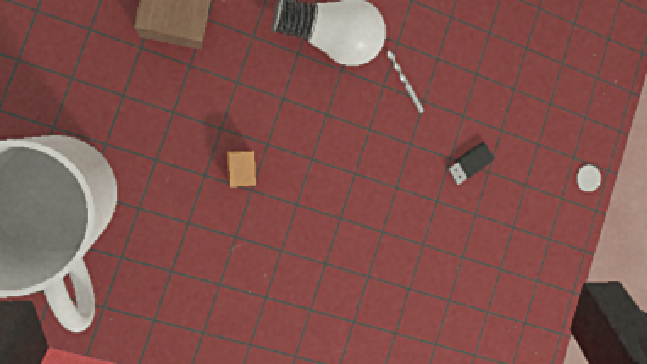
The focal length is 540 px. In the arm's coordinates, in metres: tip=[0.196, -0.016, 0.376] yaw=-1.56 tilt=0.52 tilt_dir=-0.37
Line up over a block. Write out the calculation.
Block: pixel (241, 168)
Spot straight below the gripper: (221, 174)
Error right in the image ≈ 0.012 m
Error up in the image ≈ 0.005 m
Image right, in the arm's axes = (cos(yaw), sin(yaw)) = (cos(-1.56), sin(-1.56)) = (0.011, -1.000)
Image up, in the arm's axes = (-sin(yaw), cos(yaw)) = (1.000, 0.011)
Move = error right · image right + error up · image up = 0.012 · (0.011, -1.000) + 0.005 · (1.000, 0.011) = (0.005, -0.012) m
New position = tip + move = (0.196, -0.016) + (0.005, -0.012) = (0.201, -0.028) m
Distance to move = √(0.005² + (-0.012)²) = 0.013 m
Already lined up (within 0.02 m)? 0.013 < 0.02, so yes
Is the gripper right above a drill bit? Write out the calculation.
Drill bit: pixel (407, 83)
Spot straight below the gripper: (221, 174)
Error right in the image ≈ 0.138 m
Error up in the image ≈ 0.061 m
Image right, in the arm's axes = (cos(yaw), sin(yaw)) = (cos(-1.56), sin(-1.56)) = (0.011, -1.000)
Image up, in the arm's axes = (-sin(yaw), cos(yaw)) = (1.000, 0.011)
Move = error right · image right + error up · image up = 0.138 · (0.011, -1.000) + 0.061 · (1.000, 0.011) = (0.063, -0.137) m
New position = tip + move = (0.196, -0.016) + (0.063, -0.137) = (0.259, -0.153) m
Distance to move = √(0.063² + (-0.137)²) = 0.151 m
Lined up (within 0.02 m)? 0.151 ≥ 0.02, so no
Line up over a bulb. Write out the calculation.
Bulb: pixel (334, 27)
Spot straight below the gripper: (221, 174)
Error right in the image ≈ 0.074 m
Error up in the image ≈ 0.095 m
Image right, in the arm's axes = (cos(yaw), sin(yaw)) = (cos(-1.56), sin(-1.56)) = (0.011, -1.000)
Image up, in the arm's axes = (-sin(yaw), cos(yaw)) = (1.000, 0.011)
Move = error right · image right + error up · image up = 0.074 · (0.011, -1.000) + 0.095 · (1.000, 0.011) = (0.096, -0.073) m
New position = tip + move = (0.196, -0.016) + (0.096, -0.073) = (0.292, -0.089) m
Distance to move = √(0.096² + (-0.073)²) = 0.121 m
Already lined up (within 0.02 m)? 0.121 ≥ 0.02, so no
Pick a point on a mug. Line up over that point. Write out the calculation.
Mug: pixel (22, 220)
Spot straight below the gripper: (221, 174)
Error right in the image ≈ -0.125 m
Error up in the image ≈ -0.023 m
Image right, in the arm's axes = (cos(yaw), sin(yaw)) = (cos(-1.56), sin(-1.56)) = (0.011, -1.000)
Image up, in the arm's axes = (-sin(yaw), cos(yaw)) = (1.000, 0.011)
Move = error right · image right + error up · image up = -0.125 · (0.011, -1.000) + (-0.023) · (1.000, 0.011) = (-0.024, 0.125) m
New position = tip + move = (0.196, -0.016) + (-0.024, 0.125) = (0.172, 0.109) m
Distance to move = √((-0.024)² + 0.125²) = 0.127 m
Already lined up (within 0.02 m)? 0.127 ≥ 0.02, so no
